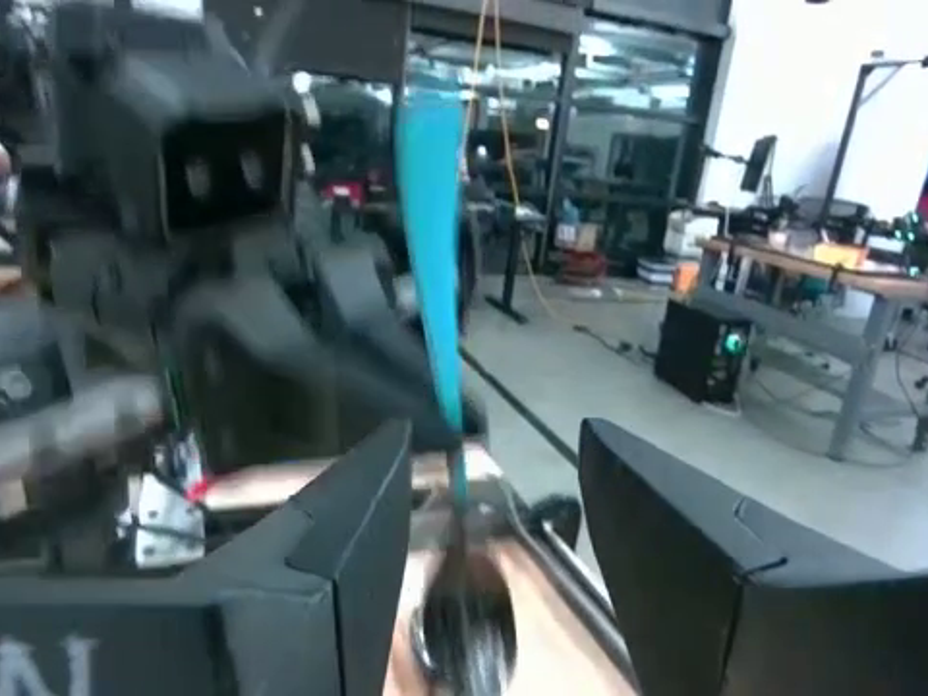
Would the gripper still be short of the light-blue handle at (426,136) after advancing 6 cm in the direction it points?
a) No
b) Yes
a) No
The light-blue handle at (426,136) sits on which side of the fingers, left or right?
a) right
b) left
b) left
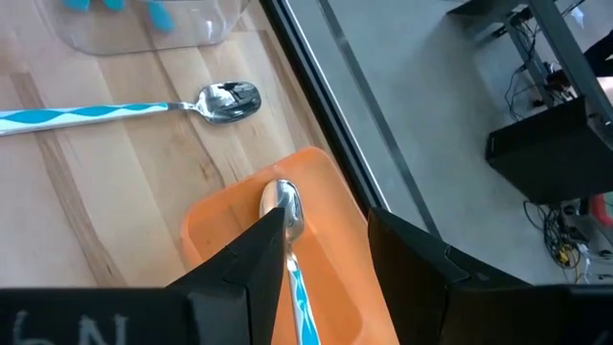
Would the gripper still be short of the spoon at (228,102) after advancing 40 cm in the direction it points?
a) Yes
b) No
b) No
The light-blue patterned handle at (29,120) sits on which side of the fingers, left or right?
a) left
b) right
a) left
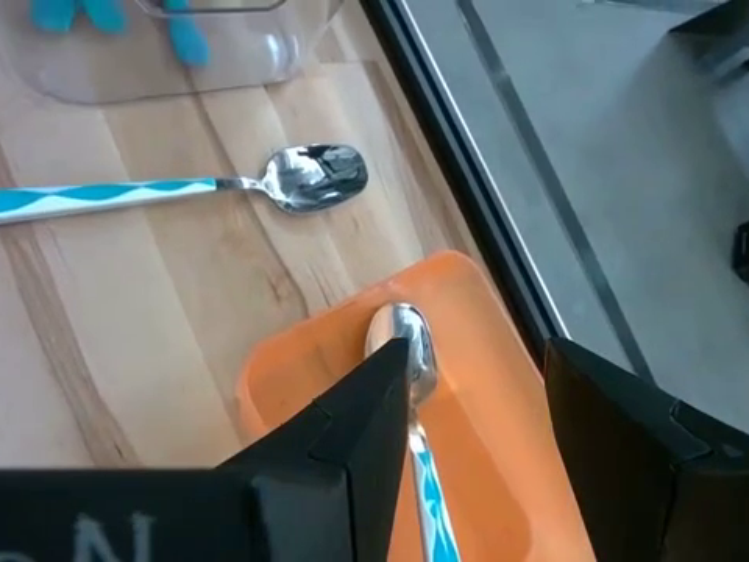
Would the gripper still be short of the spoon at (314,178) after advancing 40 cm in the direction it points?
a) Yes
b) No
b) No
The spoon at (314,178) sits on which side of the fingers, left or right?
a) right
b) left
b) left
